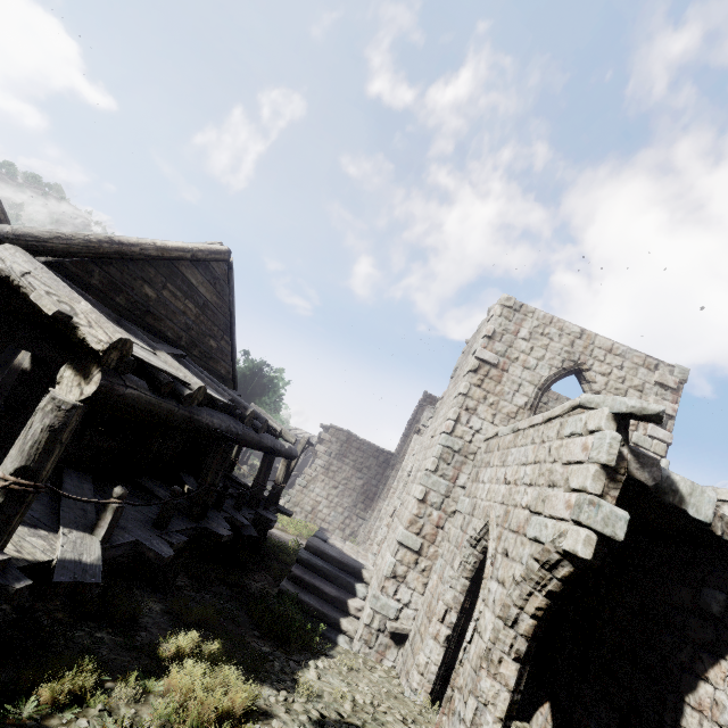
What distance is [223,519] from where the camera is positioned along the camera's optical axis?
8859mm

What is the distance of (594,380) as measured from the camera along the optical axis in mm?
11031

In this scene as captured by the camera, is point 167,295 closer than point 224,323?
Yes

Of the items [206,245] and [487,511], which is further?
[206,245]

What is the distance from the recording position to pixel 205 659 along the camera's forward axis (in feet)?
16.5

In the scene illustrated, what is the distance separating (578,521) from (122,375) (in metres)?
6.22

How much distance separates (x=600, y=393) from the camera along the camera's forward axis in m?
10.9

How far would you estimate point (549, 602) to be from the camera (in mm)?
4844

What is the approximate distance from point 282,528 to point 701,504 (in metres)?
18.2

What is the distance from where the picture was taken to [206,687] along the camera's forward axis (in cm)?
437

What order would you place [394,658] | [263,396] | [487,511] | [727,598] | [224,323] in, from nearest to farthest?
[727,598], [487,511], [394,658], [224,323], [263,396]

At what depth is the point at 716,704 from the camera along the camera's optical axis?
17.0 feet

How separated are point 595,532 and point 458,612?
4.56 m

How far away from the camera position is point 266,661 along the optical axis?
6281 mm

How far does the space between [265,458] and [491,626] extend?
28.5 ft

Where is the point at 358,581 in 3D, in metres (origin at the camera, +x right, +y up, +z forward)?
(-0.16, -6.75, 11.28)

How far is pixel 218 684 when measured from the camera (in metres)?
4.67

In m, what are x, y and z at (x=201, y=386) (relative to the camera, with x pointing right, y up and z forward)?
(-2.97, -0.41, 6.66)

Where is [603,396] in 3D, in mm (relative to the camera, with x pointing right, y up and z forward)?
(3472, -470, 5277)

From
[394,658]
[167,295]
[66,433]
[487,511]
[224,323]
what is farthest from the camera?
[224,323]

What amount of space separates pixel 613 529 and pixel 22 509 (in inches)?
265

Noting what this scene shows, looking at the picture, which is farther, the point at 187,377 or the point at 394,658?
the point at 394,658

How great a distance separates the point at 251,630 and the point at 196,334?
7.11m
